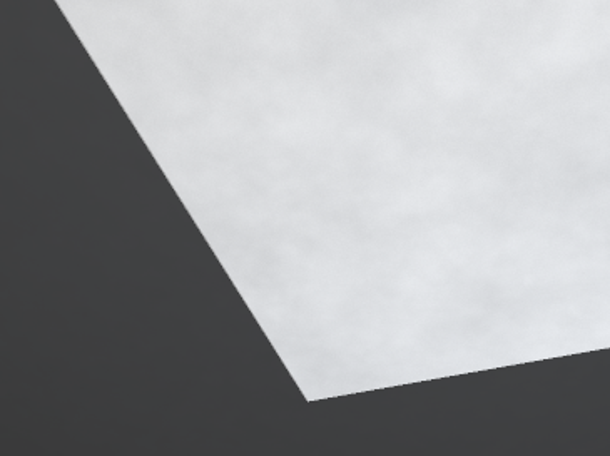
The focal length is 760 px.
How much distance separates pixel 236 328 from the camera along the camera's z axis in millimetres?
1722

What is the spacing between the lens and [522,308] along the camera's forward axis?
45.6 centimetres

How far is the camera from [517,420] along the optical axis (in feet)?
6.090

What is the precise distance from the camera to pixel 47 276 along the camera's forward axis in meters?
1.665

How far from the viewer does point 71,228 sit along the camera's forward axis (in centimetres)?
156.6

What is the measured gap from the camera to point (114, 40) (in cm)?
36.6

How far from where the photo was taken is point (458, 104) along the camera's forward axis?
370mm

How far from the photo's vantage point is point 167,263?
5.272 feet
